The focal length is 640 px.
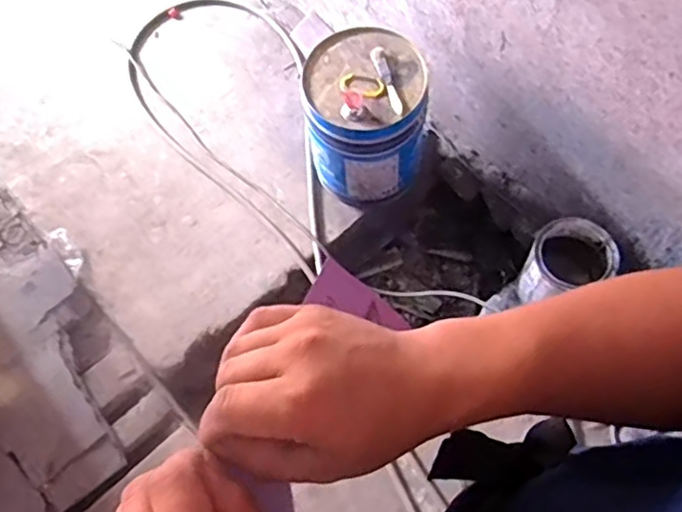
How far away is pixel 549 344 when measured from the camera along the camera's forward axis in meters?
0.330

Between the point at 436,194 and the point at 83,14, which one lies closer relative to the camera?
the point at 436,194

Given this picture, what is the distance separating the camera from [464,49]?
138.5cm

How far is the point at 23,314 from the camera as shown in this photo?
150.4 centimetres

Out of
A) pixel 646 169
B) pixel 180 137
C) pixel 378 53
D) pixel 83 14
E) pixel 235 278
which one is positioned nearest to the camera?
pixel 646 169

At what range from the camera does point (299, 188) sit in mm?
1651

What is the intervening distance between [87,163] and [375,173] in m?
0.807

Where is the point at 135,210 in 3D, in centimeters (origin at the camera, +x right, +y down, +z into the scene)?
(-52.8, -11.6, 163.8)

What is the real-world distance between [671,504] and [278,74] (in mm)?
1642

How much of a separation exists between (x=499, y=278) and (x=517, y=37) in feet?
2.334

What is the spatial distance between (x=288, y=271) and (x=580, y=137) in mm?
718

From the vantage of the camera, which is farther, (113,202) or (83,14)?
(83,14)

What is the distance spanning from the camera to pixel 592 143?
4.168 feet

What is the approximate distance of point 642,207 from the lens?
1297 mm

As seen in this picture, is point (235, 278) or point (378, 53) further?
point (235, 278)

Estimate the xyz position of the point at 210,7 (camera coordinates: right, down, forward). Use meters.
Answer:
(-0.388, -0.741, 1.901)

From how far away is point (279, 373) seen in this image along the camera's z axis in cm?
29.5

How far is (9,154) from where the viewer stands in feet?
5.701

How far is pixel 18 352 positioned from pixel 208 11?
3.591 feet

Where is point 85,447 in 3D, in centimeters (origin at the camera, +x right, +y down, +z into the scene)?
(-56.2, 42.1, 140.5)

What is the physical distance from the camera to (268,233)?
5.153 ft

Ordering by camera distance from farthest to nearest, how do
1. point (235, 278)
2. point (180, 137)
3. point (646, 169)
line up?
1. point (180, 137)
2. point (235, 278)
3. point (646, 169)

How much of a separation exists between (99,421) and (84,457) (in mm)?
79
